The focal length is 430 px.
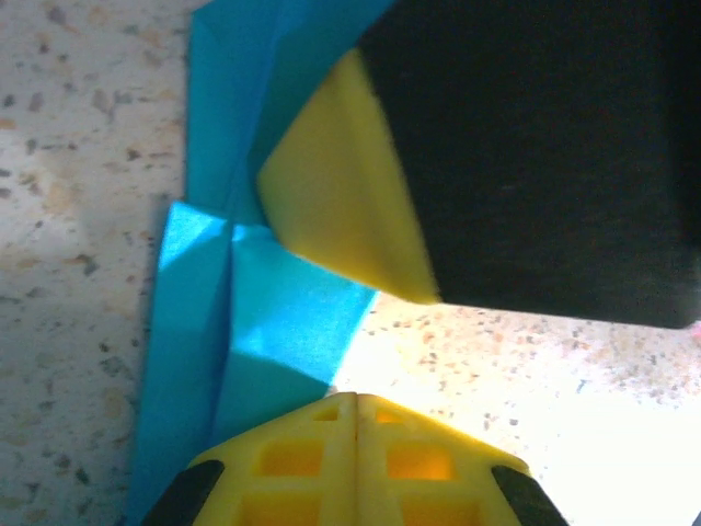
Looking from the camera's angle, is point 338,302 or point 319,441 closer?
point 319,441

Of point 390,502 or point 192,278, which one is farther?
point 192,278

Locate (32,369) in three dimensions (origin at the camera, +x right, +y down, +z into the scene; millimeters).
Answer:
(-50, 17, 67)

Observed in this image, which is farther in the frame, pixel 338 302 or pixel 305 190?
pixel 338 302

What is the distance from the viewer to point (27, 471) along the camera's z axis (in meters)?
0.066

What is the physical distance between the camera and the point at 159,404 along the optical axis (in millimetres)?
75

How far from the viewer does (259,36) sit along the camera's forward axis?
8.4cm

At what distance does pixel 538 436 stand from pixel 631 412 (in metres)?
0.055

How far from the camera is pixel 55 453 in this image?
6.8cm

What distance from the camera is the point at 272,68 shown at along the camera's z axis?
0.085 metres

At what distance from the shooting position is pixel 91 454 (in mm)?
71

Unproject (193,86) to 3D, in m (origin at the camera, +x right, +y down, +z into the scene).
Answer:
(-0.029, -0.033, 0.078)

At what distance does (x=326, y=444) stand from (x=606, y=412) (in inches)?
4.92

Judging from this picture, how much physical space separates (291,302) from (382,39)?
5.3cm

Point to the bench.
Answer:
[67,164]

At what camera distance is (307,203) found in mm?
69

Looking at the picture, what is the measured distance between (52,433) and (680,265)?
0.092m

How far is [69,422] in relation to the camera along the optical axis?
0.227ft
